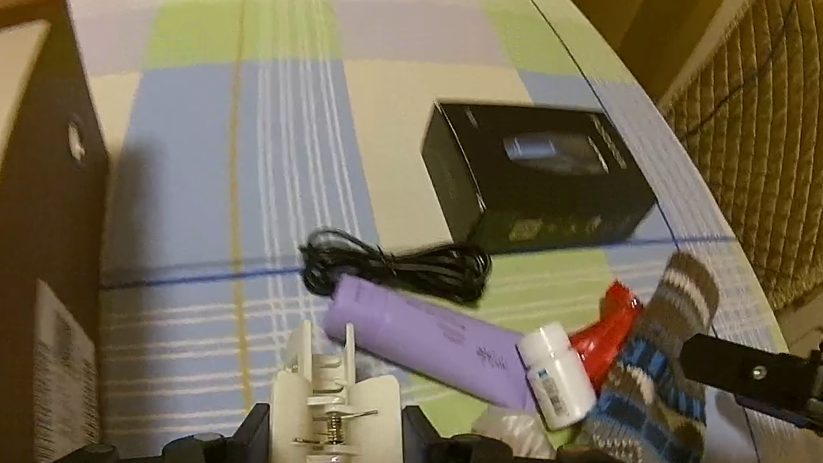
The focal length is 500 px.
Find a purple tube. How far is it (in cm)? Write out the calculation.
Pixel: (469, 354)
Endpoints: (425, 375), (449, 308)
Apparent span = √((449 − 425)² + (375 − 308)²) = 71 px
Real span ≈ 3.3 cm
Distance = focal length × real span ÷ apparent span = 500 × 3.3 ÷ 71 = 23.2 cm
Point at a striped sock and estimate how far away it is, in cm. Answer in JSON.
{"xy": [648, 418], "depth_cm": 19.2}
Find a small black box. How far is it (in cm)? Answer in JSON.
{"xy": [518, 176], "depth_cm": 24.2}
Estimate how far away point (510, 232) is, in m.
0.252
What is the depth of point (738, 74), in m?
0.556
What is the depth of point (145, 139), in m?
0.282
